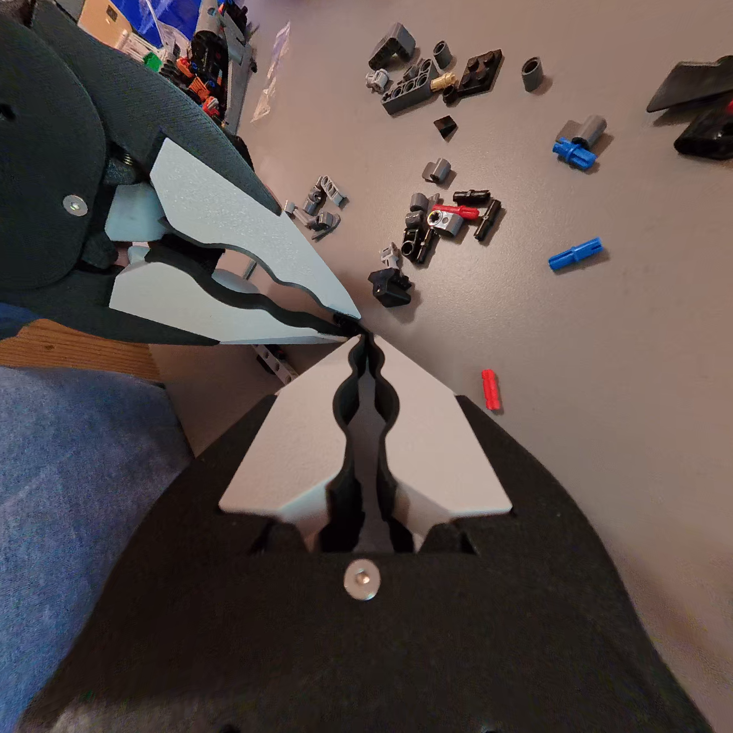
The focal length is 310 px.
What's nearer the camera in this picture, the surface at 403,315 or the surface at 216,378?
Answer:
The surface at 403,315.
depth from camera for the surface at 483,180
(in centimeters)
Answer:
Approximately 13.9 cm.
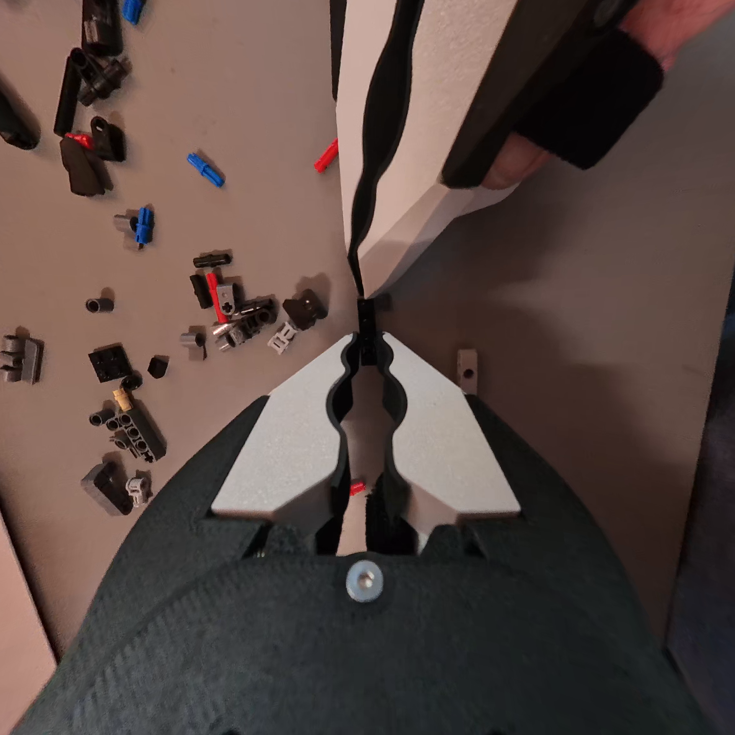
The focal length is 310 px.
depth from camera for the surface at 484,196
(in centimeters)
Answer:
Approximately 10.9 cm.
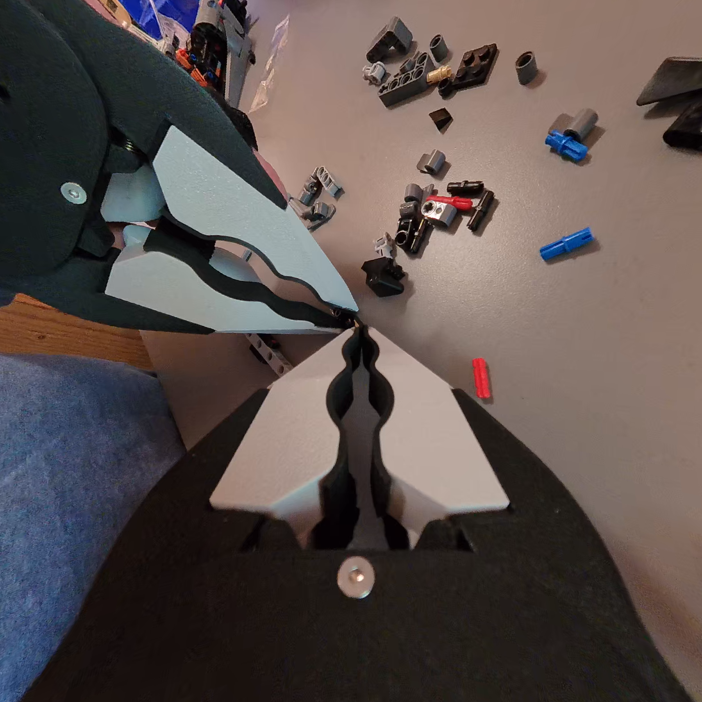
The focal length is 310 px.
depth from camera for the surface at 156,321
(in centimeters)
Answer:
Approximately 13.1 cm.
